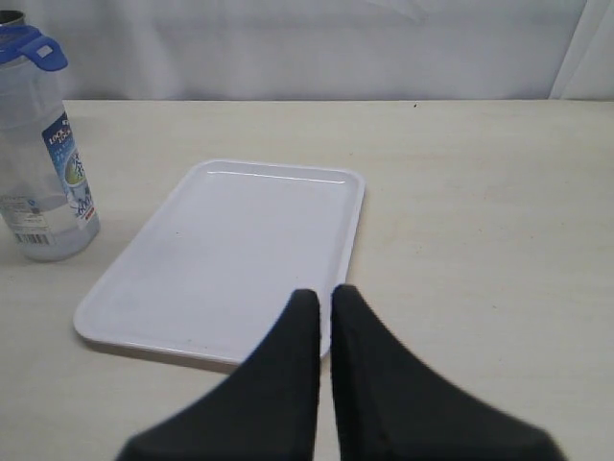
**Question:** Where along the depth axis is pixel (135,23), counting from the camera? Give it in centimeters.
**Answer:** 67.4 centimeters

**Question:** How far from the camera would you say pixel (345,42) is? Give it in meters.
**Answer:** 0.667 meters

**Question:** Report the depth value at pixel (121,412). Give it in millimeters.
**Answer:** 301 millimeters

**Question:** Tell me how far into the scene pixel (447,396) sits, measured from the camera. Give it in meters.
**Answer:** 0.067 meters

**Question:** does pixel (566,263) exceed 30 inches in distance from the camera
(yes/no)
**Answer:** No

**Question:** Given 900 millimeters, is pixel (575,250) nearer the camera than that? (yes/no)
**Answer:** Yes

